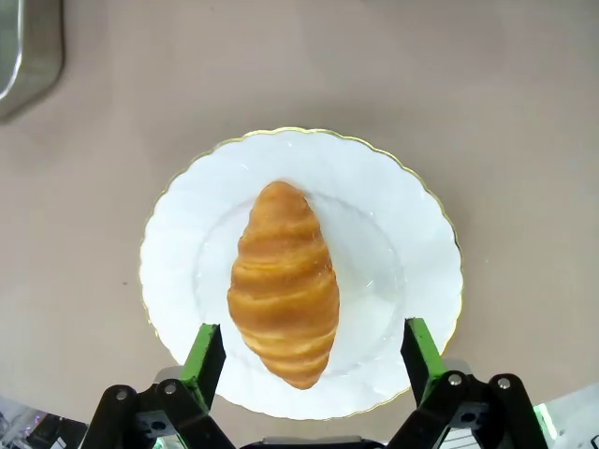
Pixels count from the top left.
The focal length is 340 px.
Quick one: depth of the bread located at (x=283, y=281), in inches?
7.2 in
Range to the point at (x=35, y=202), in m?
0.232 m
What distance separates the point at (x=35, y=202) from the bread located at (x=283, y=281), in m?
0.235 m
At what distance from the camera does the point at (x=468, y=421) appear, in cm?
8.7 cm
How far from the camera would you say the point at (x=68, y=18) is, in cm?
18.2 cm
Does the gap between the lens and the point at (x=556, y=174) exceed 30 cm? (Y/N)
N
